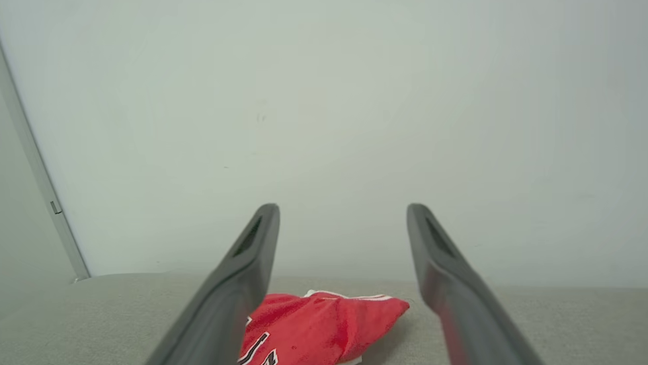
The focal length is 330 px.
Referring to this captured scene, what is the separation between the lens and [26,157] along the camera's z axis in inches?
32.14

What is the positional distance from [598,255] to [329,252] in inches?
18.84

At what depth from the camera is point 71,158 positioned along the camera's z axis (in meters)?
0.822

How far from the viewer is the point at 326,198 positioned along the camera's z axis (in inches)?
24.94

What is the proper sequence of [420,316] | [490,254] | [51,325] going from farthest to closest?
[490,254] → [51,325] → [420,316]

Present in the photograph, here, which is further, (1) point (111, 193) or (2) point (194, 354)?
(1) point (111, 193)

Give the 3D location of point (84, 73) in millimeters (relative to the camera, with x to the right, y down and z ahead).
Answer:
(-534, -245, 735)

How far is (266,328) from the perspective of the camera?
0.312 meters

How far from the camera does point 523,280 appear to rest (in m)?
0.555

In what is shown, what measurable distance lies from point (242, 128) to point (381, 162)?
0.929 feet

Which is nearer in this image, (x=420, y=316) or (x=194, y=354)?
(x=194, y=354)

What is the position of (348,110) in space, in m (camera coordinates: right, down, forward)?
(0.044, -0.127, 0.577)

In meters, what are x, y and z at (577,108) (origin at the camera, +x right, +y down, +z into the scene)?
(0.387, -0.113, 0.469)

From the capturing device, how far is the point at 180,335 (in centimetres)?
6.4

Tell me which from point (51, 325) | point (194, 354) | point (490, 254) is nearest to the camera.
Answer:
point (194, 354)

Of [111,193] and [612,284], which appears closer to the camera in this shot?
[612,284]

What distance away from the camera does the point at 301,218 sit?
66.2 centimetres

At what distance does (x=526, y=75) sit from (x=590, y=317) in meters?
0.350

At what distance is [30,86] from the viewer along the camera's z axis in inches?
31.39

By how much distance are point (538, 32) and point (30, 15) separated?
1.037 metres

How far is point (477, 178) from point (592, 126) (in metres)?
0.182

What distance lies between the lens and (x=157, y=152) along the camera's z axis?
2.401ft

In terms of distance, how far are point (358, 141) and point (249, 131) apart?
220 mm
